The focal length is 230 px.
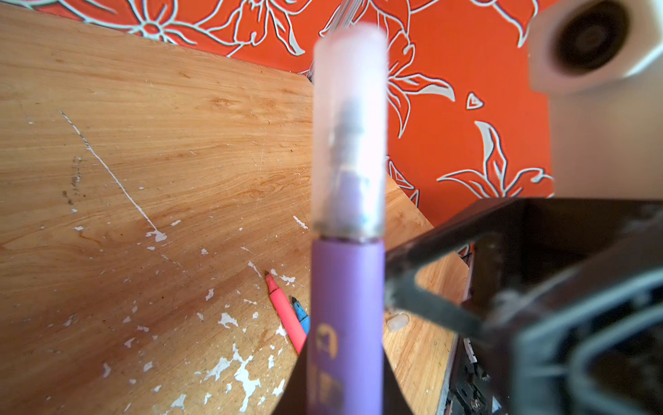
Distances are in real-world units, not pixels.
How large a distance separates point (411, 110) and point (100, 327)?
2.328 ft

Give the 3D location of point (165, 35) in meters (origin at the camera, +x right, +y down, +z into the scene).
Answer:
(-0.339, -0.302, 0.459)

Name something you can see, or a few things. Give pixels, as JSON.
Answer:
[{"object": "clear plastic tubular cap", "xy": [349, 125]}]

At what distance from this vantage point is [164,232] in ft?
0.797

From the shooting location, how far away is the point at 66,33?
0.320 meters

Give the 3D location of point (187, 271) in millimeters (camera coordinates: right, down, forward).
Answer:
(-151, 68, 234)

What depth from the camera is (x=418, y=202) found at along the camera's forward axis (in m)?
0.719

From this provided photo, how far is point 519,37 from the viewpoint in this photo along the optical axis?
50.7cm

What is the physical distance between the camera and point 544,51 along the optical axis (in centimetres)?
9.9

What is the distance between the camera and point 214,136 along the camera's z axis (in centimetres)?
36.4

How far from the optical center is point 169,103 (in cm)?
35.2

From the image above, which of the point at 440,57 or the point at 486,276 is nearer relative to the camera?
the point at 486,276

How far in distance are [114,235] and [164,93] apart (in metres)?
0.236

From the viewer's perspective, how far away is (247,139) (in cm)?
40.4

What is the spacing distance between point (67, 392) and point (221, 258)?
13.1 centimetres

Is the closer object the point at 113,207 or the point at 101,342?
the point at 101,342

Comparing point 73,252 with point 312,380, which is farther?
point 73,252
